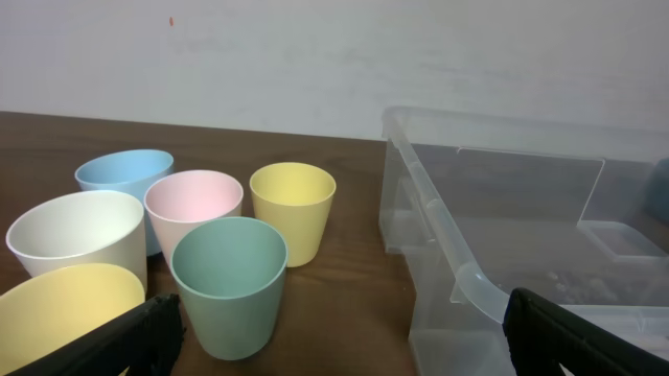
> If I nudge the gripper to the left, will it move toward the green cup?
Yes
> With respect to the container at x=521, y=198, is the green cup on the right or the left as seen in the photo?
left
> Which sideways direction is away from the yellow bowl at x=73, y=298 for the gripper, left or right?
right
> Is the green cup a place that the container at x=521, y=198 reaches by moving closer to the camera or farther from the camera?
closer
